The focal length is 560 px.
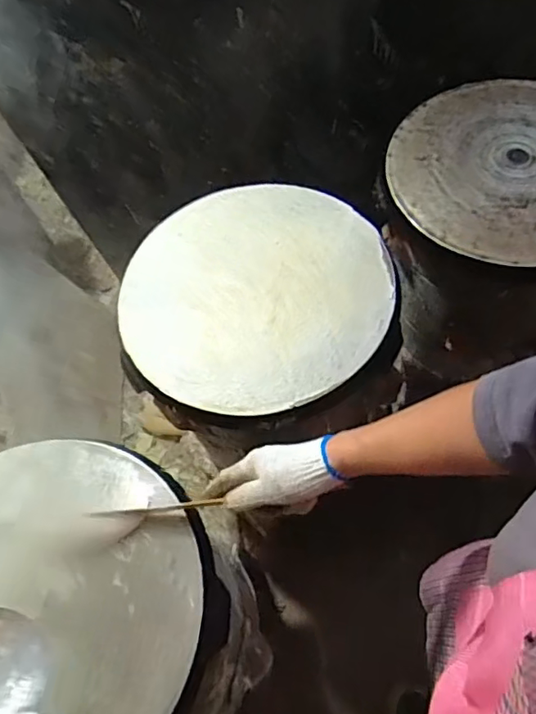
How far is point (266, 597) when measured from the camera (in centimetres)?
137.9

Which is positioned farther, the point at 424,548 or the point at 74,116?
the point at 424,548

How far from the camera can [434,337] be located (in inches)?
40.26

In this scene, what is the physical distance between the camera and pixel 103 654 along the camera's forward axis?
584 mm

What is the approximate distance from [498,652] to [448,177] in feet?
2.256

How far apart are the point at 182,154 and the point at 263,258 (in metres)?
0.662

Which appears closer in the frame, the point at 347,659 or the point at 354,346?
the point at 354,346

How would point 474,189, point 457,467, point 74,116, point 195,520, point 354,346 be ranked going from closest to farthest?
point 457,467 < point 195,520 < point 354,346 < point 474,189 < point 74,116

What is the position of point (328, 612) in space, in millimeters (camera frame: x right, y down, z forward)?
(150, 622, 1366)

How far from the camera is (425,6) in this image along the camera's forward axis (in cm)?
117.2

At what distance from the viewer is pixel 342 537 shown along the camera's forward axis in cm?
139.8

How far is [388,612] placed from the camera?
4.445 ft

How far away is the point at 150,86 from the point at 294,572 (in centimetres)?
116.2

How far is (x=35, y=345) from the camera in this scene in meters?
1.520

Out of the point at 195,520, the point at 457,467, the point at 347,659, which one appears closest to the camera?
the point at 457,467

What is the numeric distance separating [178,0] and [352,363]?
0.770 metres

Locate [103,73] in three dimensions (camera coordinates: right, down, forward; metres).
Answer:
(-0.325, -0.565, 1.129)

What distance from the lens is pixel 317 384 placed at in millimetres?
715

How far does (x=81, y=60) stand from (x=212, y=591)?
0.995m

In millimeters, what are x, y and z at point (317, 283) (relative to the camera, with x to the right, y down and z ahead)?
(70, -102, 768)

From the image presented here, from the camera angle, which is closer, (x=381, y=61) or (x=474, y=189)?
(x=474, y=189)

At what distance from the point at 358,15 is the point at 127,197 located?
0.691 metres

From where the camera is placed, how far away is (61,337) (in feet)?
5.162
